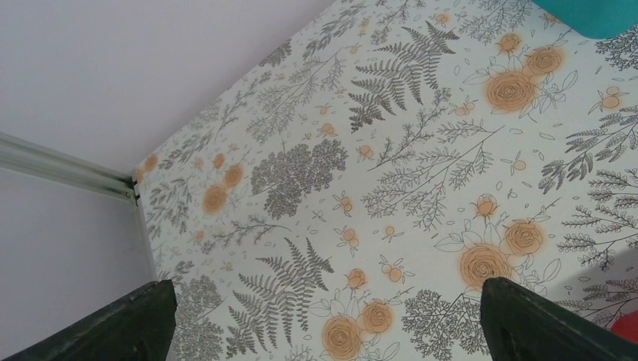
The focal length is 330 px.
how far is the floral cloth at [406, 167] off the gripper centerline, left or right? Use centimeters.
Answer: 8.4 cm to the right
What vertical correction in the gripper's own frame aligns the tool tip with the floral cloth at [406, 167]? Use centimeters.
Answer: 5.9 cm down
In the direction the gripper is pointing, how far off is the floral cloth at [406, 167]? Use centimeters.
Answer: ~23.9 cm
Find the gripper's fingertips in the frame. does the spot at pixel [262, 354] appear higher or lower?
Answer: lower
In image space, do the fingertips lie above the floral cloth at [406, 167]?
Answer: no
